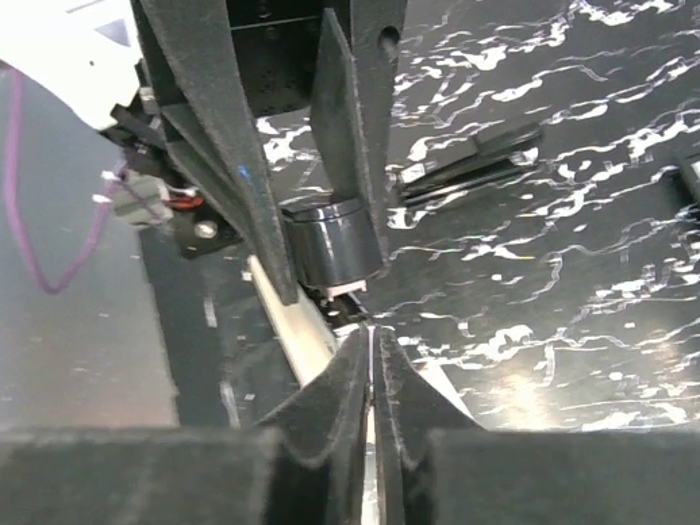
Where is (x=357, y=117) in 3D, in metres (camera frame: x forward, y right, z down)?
(0.169, 0.002, -0.046)

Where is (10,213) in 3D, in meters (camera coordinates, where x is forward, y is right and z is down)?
(0.630, -0.394, -0.057)

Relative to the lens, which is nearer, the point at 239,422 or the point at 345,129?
the point at 345,129

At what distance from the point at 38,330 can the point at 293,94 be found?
49.3cm

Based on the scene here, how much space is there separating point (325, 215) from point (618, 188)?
448 millimetres

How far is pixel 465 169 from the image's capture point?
514mm

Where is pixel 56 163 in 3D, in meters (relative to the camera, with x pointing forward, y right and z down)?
(0.643, -0.348, -0.118)

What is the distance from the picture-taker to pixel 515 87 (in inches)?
22.36

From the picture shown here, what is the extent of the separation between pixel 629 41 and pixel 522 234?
259mm

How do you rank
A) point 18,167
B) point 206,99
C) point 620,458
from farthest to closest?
point 18,167 → point 206,99 → point 620,458

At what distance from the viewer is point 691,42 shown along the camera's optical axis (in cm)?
55.0

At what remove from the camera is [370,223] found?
0.555 feet

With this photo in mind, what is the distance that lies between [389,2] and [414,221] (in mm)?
387

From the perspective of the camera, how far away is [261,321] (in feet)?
1.745

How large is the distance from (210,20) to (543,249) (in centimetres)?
43.0

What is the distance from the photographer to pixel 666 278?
47.5cm

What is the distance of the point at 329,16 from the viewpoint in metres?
0.165

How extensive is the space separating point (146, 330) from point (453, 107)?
399 mm

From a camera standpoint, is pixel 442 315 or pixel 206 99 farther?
pixel 442 315

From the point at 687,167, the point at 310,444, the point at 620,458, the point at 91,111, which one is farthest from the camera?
the point at 687,167

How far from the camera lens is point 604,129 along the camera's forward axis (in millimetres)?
534

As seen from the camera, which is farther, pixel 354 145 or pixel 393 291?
pixel 393 291

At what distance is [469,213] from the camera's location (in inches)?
20.84
